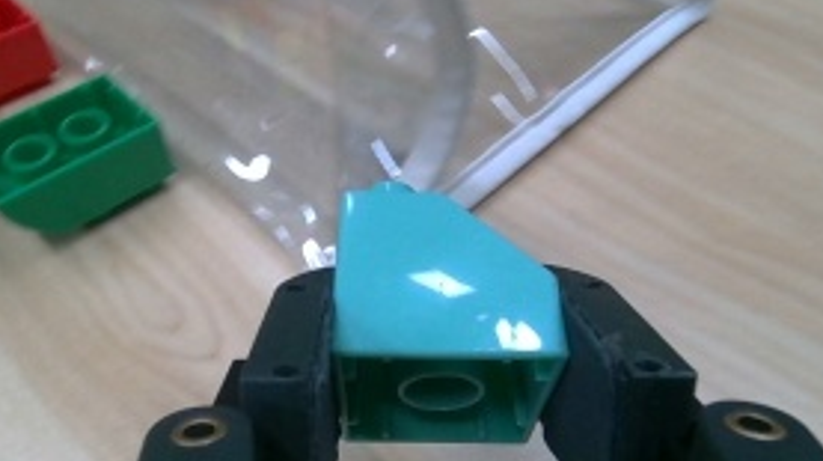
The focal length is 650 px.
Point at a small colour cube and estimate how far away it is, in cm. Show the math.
Pixel: (69, 159)
Opposite edges: (41, 105), (94, 219)
Size in the image = √((94 − 41)² + (219 − 105)²) = 126 px
Actual size ≈ 3.7 cm
Distance = focal length × actual size / size in the image = 650 × 3.7 / 126 = 19.1 cm
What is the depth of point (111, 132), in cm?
18.3
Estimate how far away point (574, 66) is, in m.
0.235
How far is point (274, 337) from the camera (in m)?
0.078
